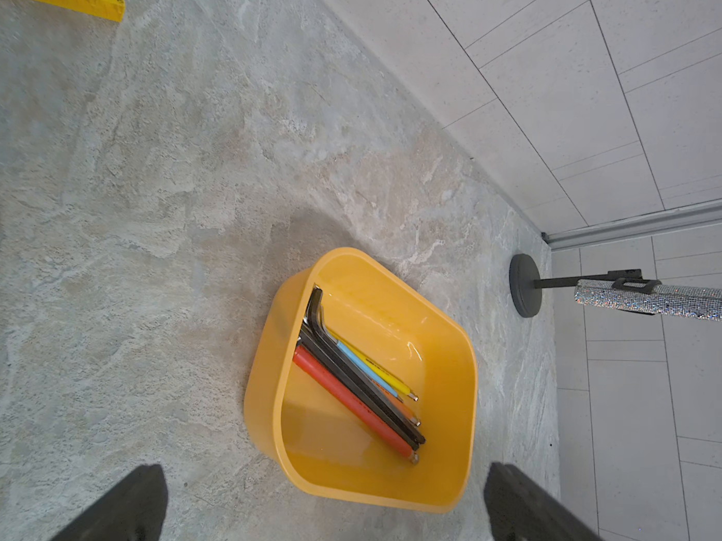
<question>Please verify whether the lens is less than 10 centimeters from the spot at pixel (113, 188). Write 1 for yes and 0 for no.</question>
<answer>0</answer>
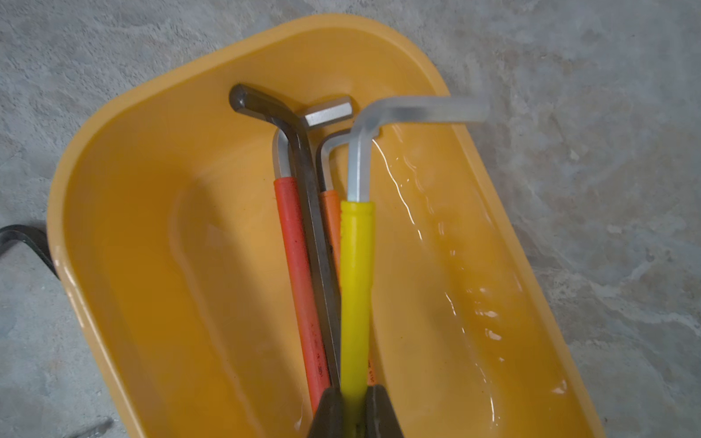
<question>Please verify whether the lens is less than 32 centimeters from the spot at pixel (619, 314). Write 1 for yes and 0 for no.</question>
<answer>1</answer>
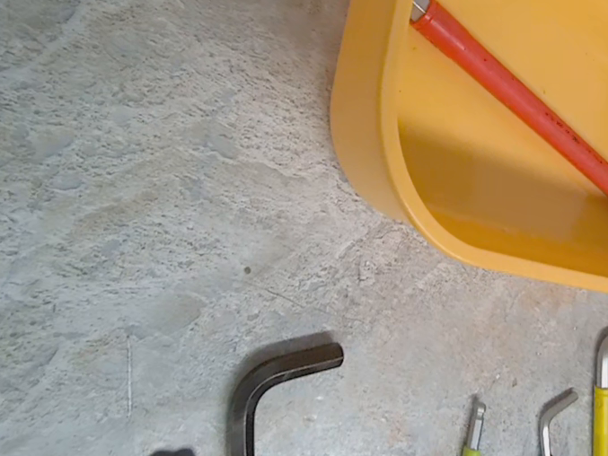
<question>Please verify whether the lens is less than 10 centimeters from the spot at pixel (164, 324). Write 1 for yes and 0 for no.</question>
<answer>0</answer>
